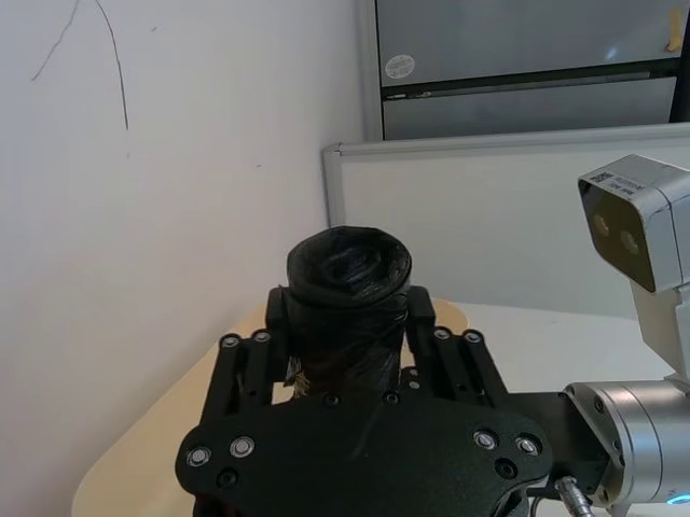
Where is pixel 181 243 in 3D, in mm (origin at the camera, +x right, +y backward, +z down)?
(-169, -434, -8)

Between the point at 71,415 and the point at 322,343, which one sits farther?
the point at 71,415

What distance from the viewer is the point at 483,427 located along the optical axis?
0.104m

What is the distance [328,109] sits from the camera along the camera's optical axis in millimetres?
766

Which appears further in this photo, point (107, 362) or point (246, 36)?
point (246, 36)

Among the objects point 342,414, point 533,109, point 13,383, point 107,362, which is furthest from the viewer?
point 533,109

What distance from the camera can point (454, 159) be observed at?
2.343ft

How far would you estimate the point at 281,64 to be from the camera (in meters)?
0.598

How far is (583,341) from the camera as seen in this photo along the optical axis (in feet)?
1.994

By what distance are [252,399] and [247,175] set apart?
1.463ft

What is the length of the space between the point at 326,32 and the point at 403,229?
0.370 meters

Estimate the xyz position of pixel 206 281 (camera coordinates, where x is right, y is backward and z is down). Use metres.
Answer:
(-0.158, -0.477, 0.033)

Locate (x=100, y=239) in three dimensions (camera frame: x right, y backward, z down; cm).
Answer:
(-19.9, -34.0, -1.0)

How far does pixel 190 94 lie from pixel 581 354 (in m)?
0.587

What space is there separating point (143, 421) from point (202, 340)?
136 millimetres

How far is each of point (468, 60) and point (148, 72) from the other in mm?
723

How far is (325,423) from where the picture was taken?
0.345 feet

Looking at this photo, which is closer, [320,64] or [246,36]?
[246,36]

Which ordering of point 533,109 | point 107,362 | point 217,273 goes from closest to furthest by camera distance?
point 107,362
point 217,273
point 533,109

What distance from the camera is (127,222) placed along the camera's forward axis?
366 millimetres

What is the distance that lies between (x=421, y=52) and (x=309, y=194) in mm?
453

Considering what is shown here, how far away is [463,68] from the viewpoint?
0.905 meters

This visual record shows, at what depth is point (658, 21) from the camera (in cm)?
77.8
